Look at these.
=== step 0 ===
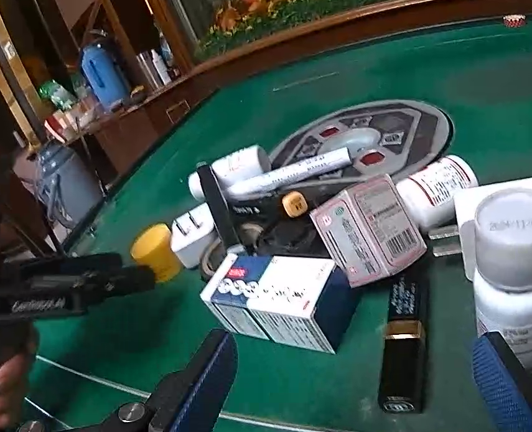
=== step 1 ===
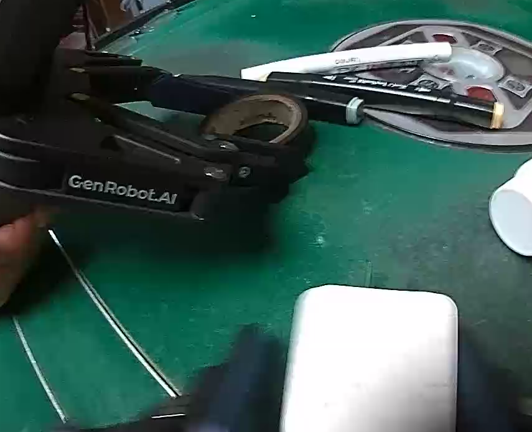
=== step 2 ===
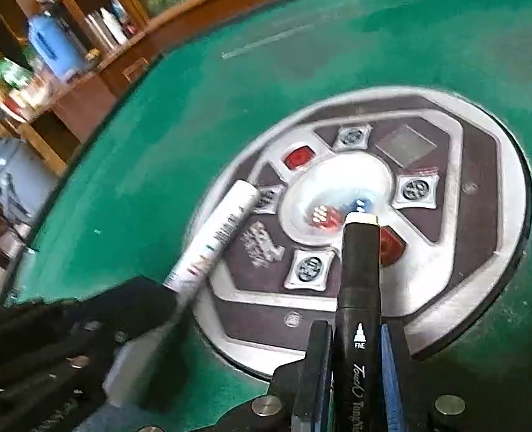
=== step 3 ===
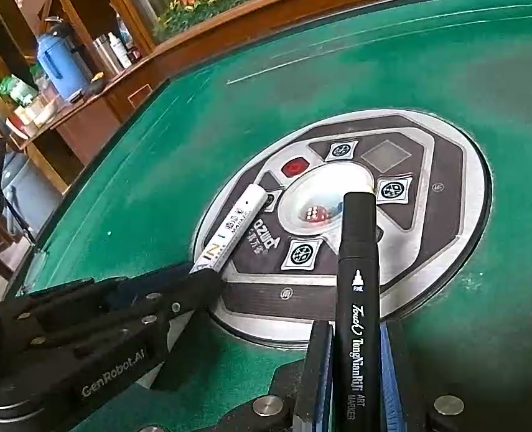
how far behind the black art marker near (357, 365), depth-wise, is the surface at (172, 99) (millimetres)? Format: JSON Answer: {"answer_mm": 479}
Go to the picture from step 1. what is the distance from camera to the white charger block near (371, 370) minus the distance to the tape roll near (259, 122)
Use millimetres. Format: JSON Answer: {"answer_mm": -114}
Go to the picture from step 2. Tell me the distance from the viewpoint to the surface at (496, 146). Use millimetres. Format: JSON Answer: {"answer_mm": 161}
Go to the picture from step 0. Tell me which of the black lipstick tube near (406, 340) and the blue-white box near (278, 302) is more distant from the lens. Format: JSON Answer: {"answer": "blue-white box"}
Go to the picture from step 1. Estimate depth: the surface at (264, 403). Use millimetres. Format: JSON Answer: {"answer_mm": 118}
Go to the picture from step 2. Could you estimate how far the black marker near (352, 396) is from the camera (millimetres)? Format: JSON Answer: {"answer_mm": 90}
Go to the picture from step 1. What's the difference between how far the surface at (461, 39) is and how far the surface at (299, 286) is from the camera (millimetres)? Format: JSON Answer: {"answer_mm": 115}
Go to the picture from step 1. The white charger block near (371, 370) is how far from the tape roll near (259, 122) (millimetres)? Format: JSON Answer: {"answer_mm": 153}
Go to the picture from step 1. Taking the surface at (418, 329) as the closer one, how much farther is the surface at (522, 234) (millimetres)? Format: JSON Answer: {"answer_mm": 20}
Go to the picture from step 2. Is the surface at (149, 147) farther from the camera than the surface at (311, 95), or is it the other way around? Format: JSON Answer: {"answer": "surface at (149, 147)"}
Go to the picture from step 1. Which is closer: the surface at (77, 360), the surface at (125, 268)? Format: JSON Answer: {"answer": "surface at (77, 360)"}
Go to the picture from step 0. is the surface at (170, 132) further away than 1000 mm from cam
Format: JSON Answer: {"answer": false}
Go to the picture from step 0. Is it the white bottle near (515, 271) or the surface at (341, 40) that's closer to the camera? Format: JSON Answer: {"answer": "white bottle near (515, 271)"}
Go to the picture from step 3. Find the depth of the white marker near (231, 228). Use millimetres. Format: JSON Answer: {"answer_mm": 239}
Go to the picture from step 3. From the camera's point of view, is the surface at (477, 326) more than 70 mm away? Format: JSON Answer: {"answer": true}
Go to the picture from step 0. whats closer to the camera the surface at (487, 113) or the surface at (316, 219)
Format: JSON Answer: {"answer": "surface at (316, 219)"}
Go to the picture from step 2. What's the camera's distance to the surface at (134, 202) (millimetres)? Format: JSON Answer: {"answer_mm": 308}
